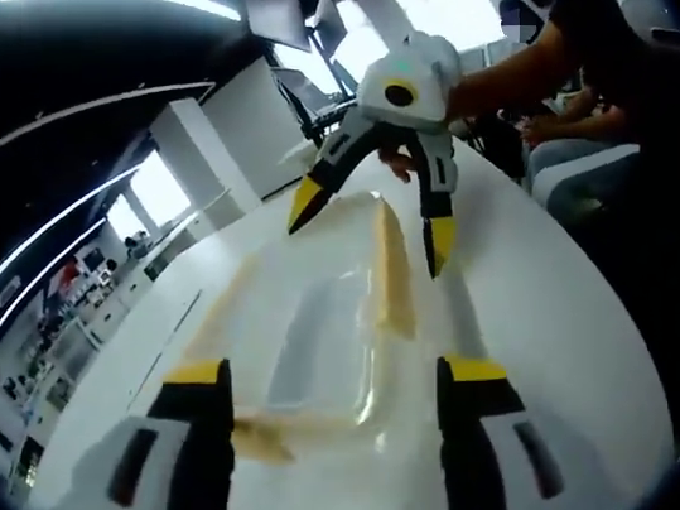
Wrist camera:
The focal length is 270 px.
### At what distance from the camera does the spot at (191, 237) appear? Tell me briefly.
About 250 cm from the camera.

### Please determine how far apart the spot at (191, 139) and the spot at (415, 106) are. Answer in a sentence.
My estimate is 409 cm.

### For this image, determine the depth of the spot at (131, 162). Tell me briefly.
379 cm from the camera.

### Give the 3D distance separating the spot at (447, 330) and the spot at (392, 226). Tell me briefly.
~8 cm

### Which one is more distant from the lens: the spot at (392, 226) or the spot at (356, 51)? Answer in a sentence.
The spot at (356, 51) sits farther back.

### What is the true 3D distance from the spot at (356, 51) to the spot at (131, 162)? Tell me briefly.
roughly 477 cm

### Work out how far the spot at (191, 139) is from the camera's viewpoint. Tell me briefly.
About 322 cm from the camera.

### please estimate depth for the spot at (447, 330)
Tell me briefly.
Estimated at 18 cm.

